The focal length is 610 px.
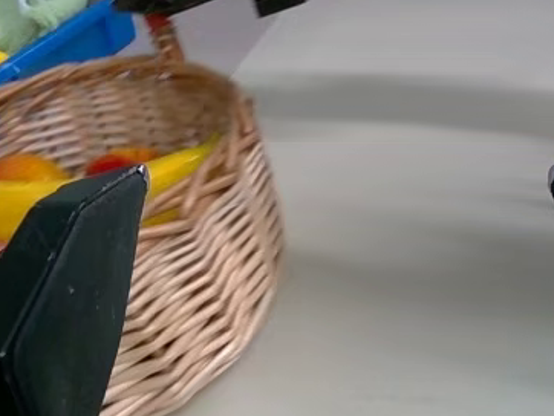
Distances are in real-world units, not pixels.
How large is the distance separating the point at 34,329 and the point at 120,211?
0.029m

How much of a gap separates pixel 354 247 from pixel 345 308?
0.045 meters

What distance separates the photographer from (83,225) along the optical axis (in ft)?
0.255

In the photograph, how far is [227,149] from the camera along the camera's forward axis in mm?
287

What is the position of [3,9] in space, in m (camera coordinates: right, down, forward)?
(-0.277, -0.201, 0.606)

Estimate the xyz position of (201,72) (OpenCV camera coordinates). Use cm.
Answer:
(-4.5, -8.1, 35.6)

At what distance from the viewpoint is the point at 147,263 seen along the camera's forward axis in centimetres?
25.2

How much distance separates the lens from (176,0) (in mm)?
310

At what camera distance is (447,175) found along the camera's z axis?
39.2 cm

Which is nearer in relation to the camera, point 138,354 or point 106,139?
point 138,354

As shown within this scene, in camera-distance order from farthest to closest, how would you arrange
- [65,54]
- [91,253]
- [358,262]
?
1. [65,54]
2. [358,262]
3. [91,253]

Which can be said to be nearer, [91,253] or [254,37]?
[91,253]

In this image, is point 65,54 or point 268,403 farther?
point 65,54

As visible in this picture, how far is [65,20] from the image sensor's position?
0.590m

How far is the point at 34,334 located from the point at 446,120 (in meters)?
0.411

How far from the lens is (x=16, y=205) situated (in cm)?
30.9

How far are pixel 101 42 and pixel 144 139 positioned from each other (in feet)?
0.885

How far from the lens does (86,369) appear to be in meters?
0.078

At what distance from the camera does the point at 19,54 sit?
1.748ft

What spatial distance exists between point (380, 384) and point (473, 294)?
0.235 ft

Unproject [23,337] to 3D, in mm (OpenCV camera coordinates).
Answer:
(-26, 13, 63)

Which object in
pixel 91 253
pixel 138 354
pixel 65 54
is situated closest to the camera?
pixel 91 253

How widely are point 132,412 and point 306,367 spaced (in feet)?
0.275
